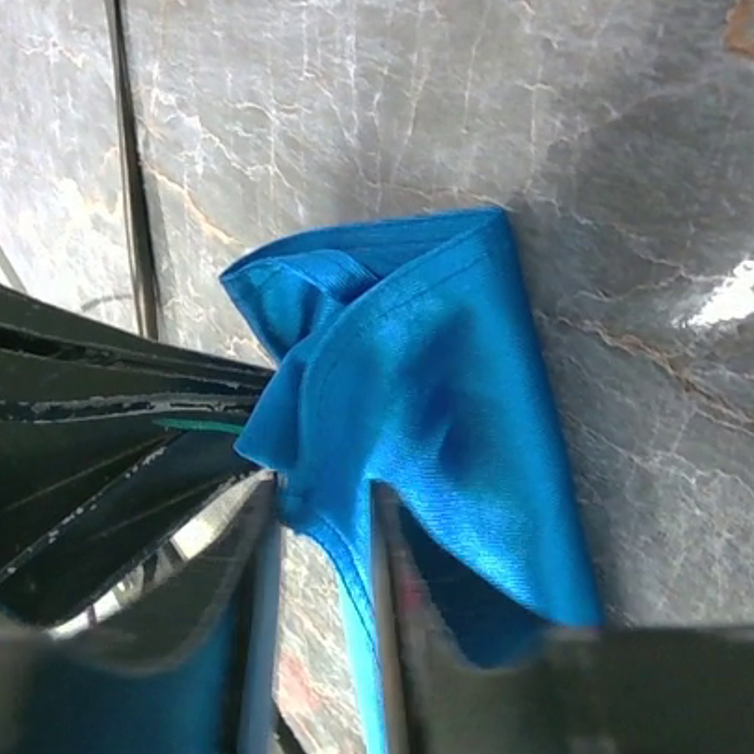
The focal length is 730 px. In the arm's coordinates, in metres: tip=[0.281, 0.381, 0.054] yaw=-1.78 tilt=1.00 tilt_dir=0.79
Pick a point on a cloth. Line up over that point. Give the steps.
Cloth: at (410, 386)
Spot straight below the gripper: (326, 498)
Gap right in the picture ≈ 0.006 m
Gap up in the picture ≈ 0.022 m
Picture right, in the arm's axes = (cos(yaw), sin(yaw)) = (cos(-1.78), sin(-1.78)) = (-0.208, -0.978)
Picture up, in the arm's axes = (-sin(yaw), cos(yaw)) = (0.978, -0.208)
Move = gap right × picture right + gap up × picture up = 0.006 × (-0.208, -0.978) + 0.022 × (0.978, -0.208) = (0.020, -0.010) m
New position = tip + move = (0.281, 0.381) + (0.020, -0.010) = (0.301, 0.371) m
Distance to move = √(0.020² + (-0.010)²) = 0.022 m
Lined up already (within 0.02 m)? 0.022 ≥ 0.02, so no
